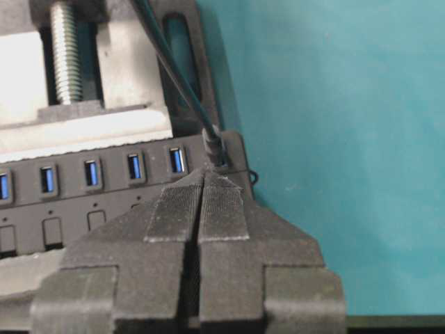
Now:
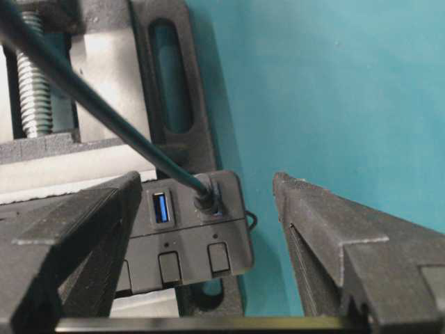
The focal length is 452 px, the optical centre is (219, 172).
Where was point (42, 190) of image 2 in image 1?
[76, 145]
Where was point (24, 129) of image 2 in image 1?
[59, 97]
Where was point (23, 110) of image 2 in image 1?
[57, 83]
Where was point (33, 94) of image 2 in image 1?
[67, 70]
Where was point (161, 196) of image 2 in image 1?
[176, 151]
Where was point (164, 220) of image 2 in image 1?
[179, 171]
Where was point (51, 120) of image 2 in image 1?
[81, 91]
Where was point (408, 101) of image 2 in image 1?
[390, 84]
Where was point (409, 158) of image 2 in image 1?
[391, 133]
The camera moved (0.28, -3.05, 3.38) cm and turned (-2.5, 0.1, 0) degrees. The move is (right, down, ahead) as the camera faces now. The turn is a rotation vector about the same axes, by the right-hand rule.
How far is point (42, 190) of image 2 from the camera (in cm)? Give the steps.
Match in image 1: (76, 145)
Lens distortion: small
Corrected for the turn = (76, 145) rotated by (2.5, -0.1, 0) degrees = (75, 125)
Disparity in y = 125 - 190 = -65 px
Pixels from centre = 125 - 172 = -47 px
Depth = (focal length × move down - pixels from centre × move ahead) / disparity = (452 × (-3.05) - (-47) × 3.38) / (-65) = (-1378.6 - (-158.86)) / (-65) = -1219.74 / (-65) = 18.8 cm
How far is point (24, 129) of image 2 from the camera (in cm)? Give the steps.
Match in image 1: (59, 97)
Lens distortion: small
Corrected for the turn = (59, 97) rotated by (2.5, -0.1, 0) degrees = (57, 77)
Disparity in y = 77 - 129 = -52 px
Pixels from centre = 77 - 172 = -95 px
Depth = (focal length × move down - pixels from centre × move ahead) / disparity = (452 × (-3.05) - (-95) × 3.38) / (-52) = (-1378.6 - (-321.1)) / (-52) = -1057.5 / (-52) = 20.3 cm
